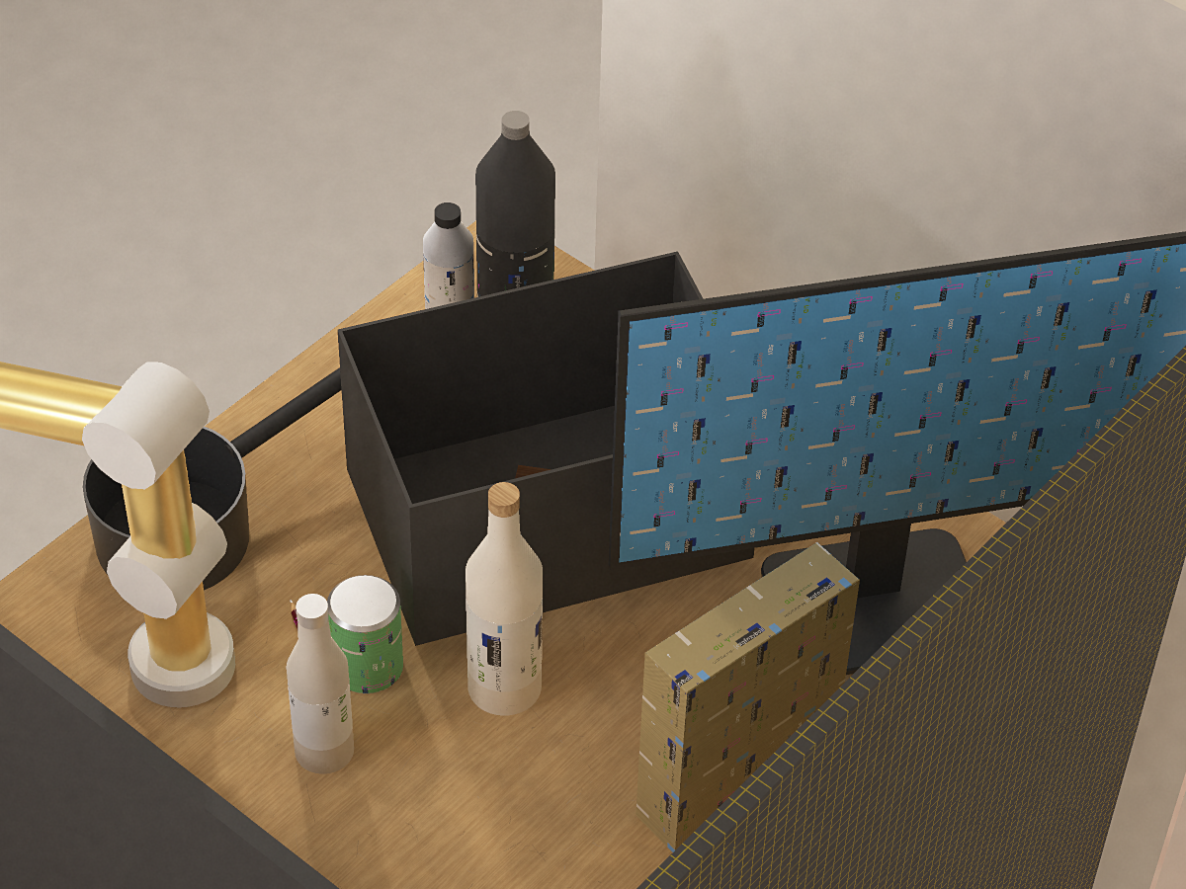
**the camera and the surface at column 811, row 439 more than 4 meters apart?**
No

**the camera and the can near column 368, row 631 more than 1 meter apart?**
Yes

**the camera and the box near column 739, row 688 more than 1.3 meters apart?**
Yes

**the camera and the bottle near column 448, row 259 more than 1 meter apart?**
Yes

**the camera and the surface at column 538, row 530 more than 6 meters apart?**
No

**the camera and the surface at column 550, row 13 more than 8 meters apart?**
No

